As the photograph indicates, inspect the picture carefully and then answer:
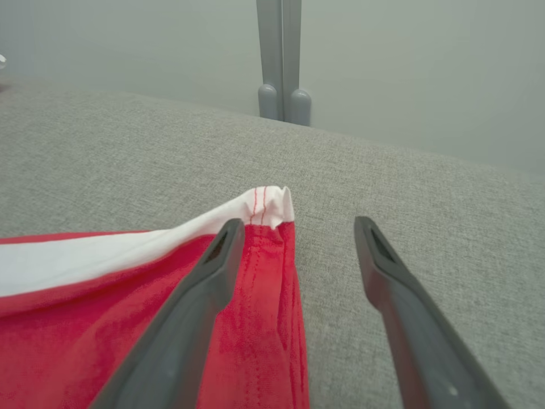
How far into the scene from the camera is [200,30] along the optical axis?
1.653 feet

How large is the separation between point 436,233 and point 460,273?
0.026m

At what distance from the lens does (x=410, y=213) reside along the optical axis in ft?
0.550

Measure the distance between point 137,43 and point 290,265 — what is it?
631 mm

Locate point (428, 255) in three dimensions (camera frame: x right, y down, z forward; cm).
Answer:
(8.5, 2.8, 14.7)

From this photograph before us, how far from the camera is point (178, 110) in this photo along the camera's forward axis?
0.255 m

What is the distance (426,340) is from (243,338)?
2.85 inches

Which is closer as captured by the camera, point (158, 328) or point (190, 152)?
point (158, 328)

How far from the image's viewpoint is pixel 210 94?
1.957ft

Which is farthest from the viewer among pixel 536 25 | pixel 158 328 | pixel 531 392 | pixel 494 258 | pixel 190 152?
pixel 536 25

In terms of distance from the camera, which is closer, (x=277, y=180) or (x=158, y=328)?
(x=158, y=328)

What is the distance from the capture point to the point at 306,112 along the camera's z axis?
54.0cm

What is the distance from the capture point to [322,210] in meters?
0.168

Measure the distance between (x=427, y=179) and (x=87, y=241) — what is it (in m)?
0.207

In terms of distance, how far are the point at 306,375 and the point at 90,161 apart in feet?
0.642

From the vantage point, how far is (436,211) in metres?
0.169

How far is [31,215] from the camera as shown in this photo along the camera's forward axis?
170 mm

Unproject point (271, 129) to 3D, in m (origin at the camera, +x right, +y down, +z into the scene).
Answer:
(0.000, -0.063, 0.234)

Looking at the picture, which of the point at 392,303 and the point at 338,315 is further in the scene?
the point at 338,315

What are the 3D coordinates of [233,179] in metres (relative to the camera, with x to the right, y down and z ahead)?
(-0.025, -0.017, 0.187)

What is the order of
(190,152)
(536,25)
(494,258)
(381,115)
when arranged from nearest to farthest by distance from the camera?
(494,258) → (190,152) → (536,25) → (381,115)

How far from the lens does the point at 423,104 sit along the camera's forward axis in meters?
0.448

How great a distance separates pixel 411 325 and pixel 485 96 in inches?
19.18
